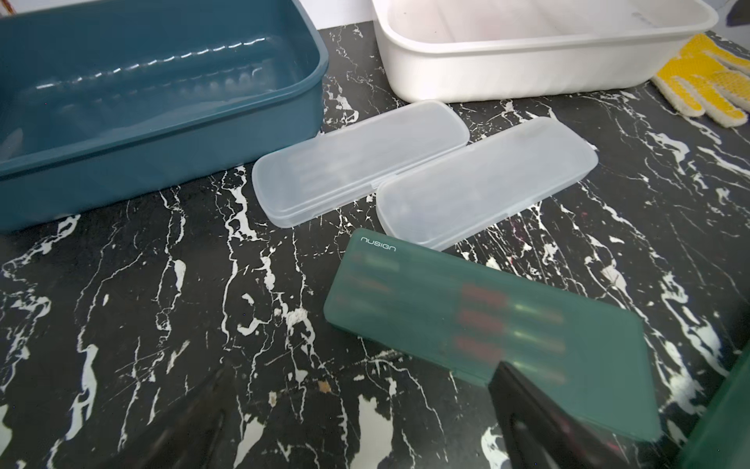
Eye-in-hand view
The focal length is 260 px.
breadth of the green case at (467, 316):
70 mm.
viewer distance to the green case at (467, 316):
173 mm.
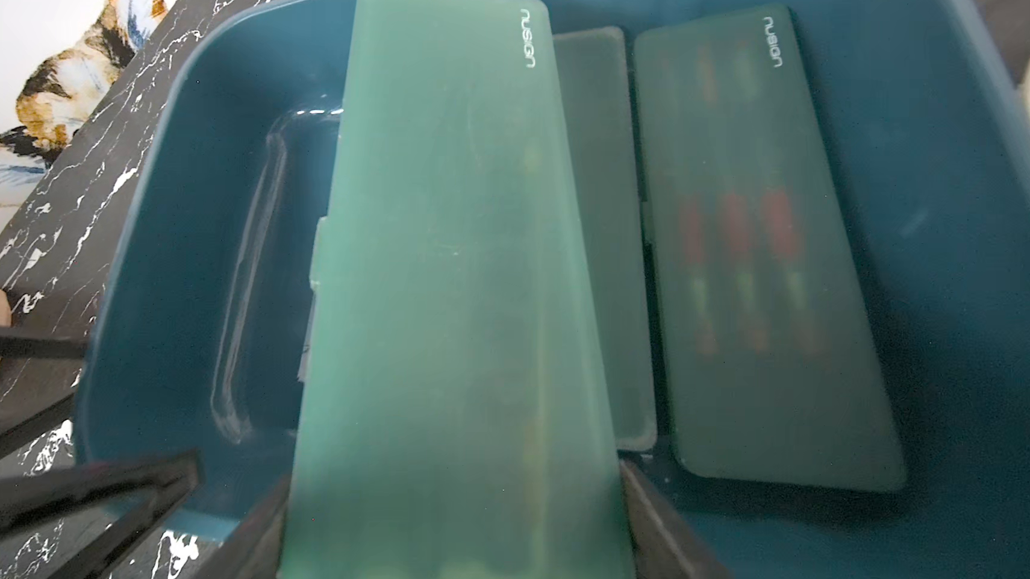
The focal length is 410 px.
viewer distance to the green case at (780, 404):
141 mm.
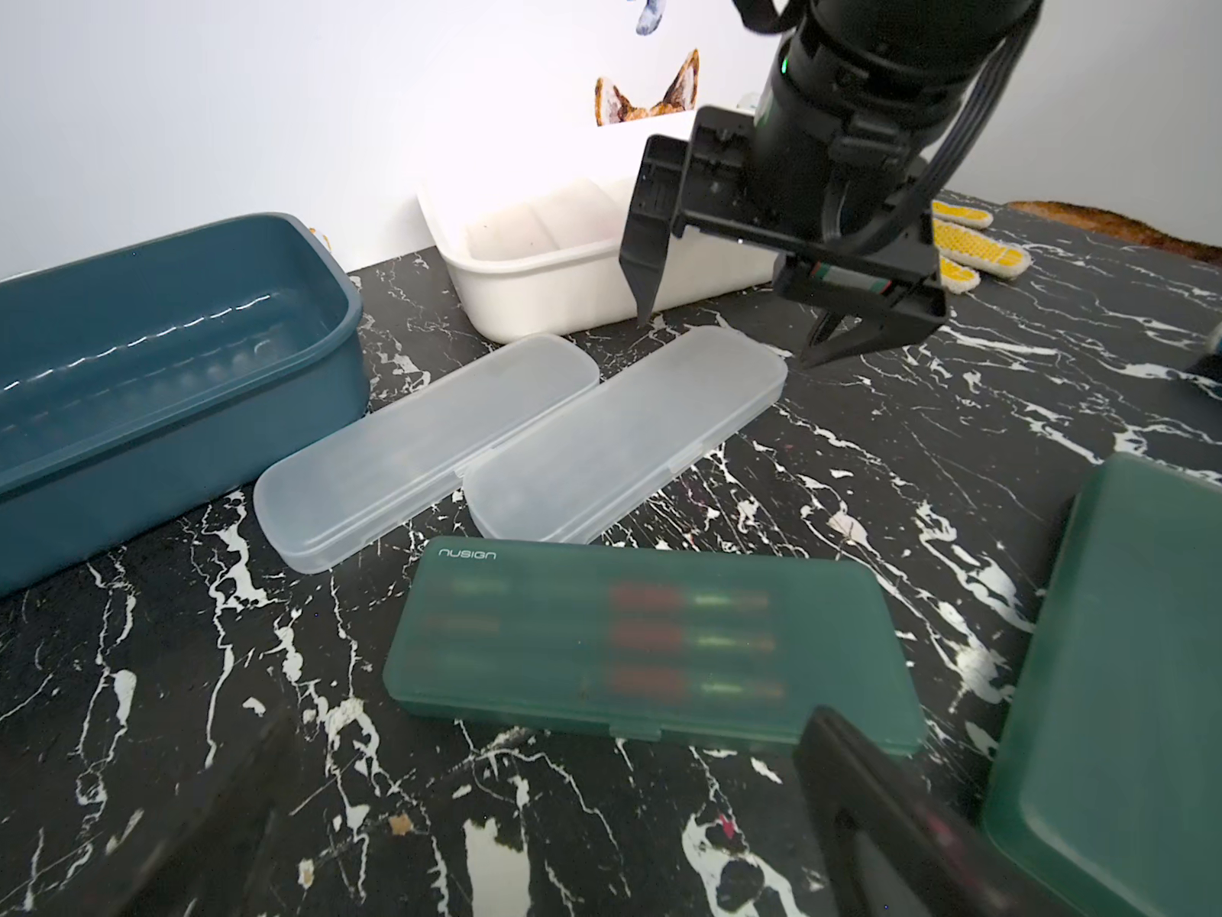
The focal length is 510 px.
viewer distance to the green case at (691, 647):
201 mm.
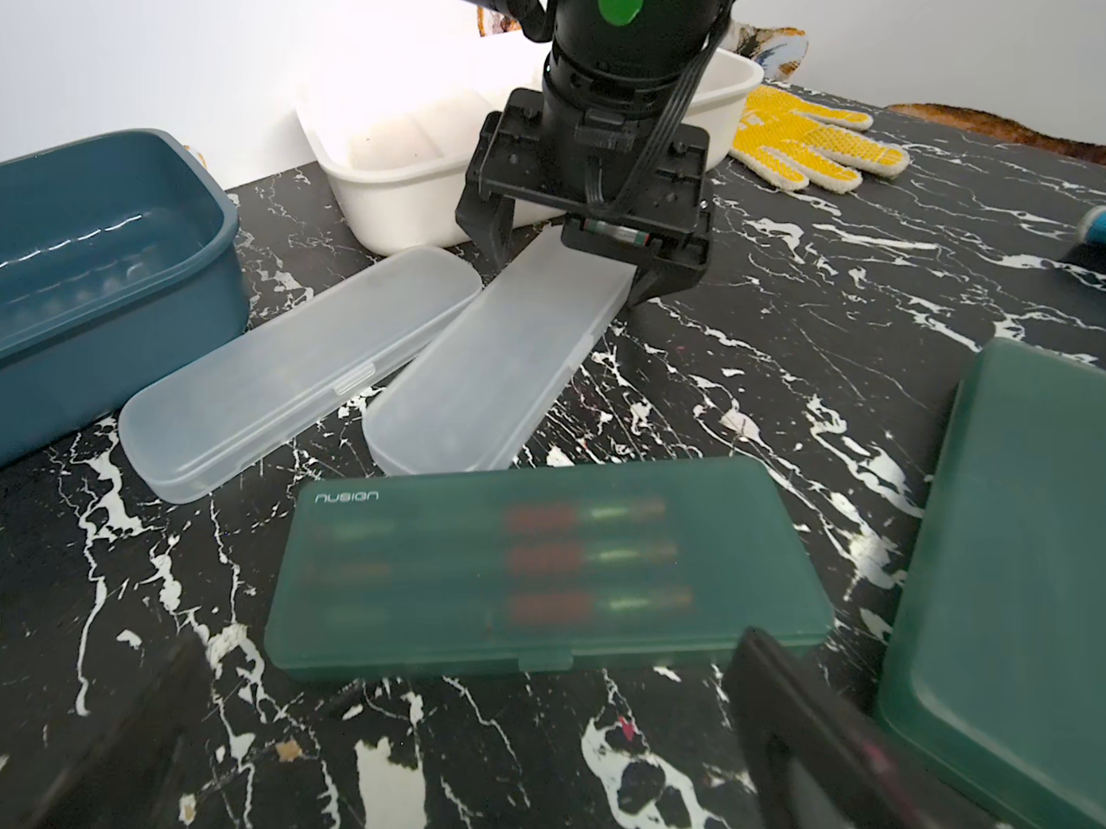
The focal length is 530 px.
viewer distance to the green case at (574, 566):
201 mm.
